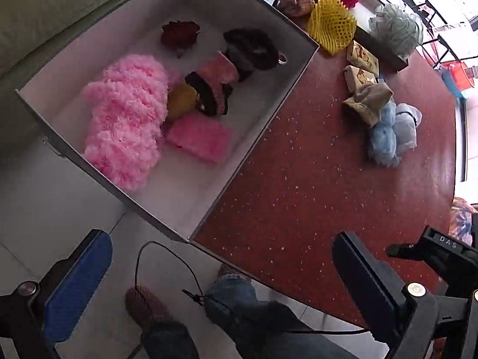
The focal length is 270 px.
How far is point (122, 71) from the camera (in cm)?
25.2
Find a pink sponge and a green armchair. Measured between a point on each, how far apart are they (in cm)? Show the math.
Pink sponge: pixel (198, 137), depth ≈ 31.0 cm
Green armchair: pixel (45, 1), depth ≈ 42.7 cm
Gap across the image ≈ 48.3 cm
Depth gap = 42.7 − 31.0 = 11.7 cm
Straight-line distance = √(gap across the image² + depth gap²) = √(48.3² + 11.7²) = 49.7 cm
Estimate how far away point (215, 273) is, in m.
0.835
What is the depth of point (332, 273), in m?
0.340
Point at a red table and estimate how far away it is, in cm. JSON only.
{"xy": [306, 188], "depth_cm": 36.3}
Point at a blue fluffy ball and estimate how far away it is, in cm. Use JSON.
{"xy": [387, 130], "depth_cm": 40.5}
